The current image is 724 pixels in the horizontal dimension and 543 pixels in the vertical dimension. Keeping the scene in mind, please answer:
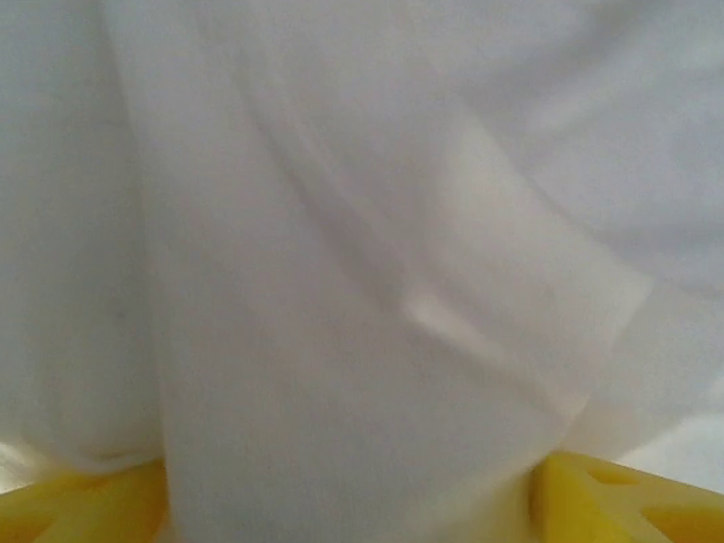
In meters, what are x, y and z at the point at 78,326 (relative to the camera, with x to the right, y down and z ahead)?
(-0.049, 0.010, 0.090)

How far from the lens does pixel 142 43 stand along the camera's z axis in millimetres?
92

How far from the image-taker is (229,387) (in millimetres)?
85

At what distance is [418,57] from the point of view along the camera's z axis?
118 millimetres

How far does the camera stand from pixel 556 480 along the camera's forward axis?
8.5 centimetres

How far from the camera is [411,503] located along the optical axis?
85mm

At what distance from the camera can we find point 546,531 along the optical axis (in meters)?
0.089

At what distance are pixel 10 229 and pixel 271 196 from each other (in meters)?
0.045

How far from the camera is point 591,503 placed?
0.073 meters

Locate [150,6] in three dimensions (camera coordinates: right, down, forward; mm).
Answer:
(-38, -47, 93)

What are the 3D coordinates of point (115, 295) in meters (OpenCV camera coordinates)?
(-0.044, 0.004, 0.092)

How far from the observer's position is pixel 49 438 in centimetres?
8.4

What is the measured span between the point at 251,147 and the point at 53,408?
5.7 centimetres

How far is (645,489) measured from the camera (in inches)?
2.98

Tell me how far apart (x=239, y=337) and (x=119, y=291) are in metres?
0.025

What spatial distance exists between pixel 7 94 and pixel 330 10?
0.205 ft
